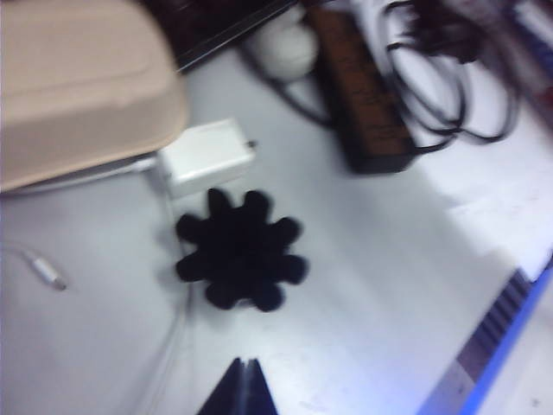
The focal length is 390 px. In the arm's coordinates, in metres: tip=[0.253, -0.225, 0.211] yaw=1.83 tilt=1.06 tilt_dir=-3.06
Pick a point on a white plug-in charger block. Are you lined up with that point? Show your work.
White plug-in charger block: pixel (210, 155)
Spot straight below the gripper: (177, 407)
Gap right in the image ≈ -0.004 m
Gap up in the image ≈ 0.170 m
Image right, in the arm's axes = (cos(yaw), sin(yaw)) = (cos(1.83), sin(1.83)) = (-0.256, 0.967)
Image up, in the arm's axes = (-sin(yaw), cos(yaw)) = (-0.967, -0.256)
Move = gap right × image right + gap up × image up = -0.004 × (-0.256, 0.967) + 0.170 × (-0.967, -0.256) = (-0.163, -0.047) m
New position = tip + move = (0.253, -0.225) + (-0.163, -0.047) = (0.090, -0.272) m
Length of the move = √((-0.163)² + (-0.047)²) = 0.170 m
Lined up (within 0.02 m)? 0.170 ≥ 0.02, so no
